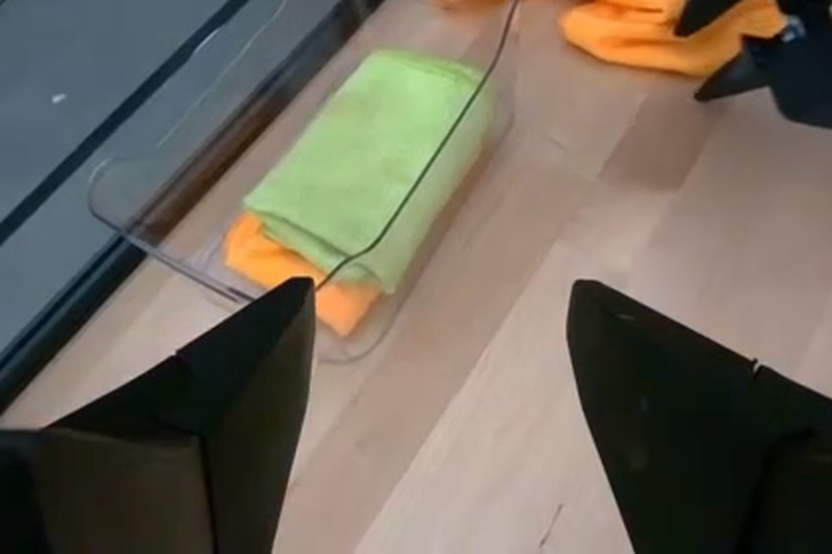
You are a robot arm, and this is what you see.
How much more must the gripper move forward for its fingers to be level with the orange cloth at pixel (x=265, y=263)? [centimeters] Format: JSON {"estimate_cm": 25.8}
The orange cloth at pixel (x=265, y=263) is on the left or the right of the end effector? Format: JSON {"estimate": "left"}
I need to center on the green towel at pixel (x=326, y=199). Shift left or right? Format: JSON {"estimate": "left"}
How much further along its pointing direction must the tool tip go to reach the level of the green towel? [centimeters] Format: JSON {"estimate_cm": 26.3}
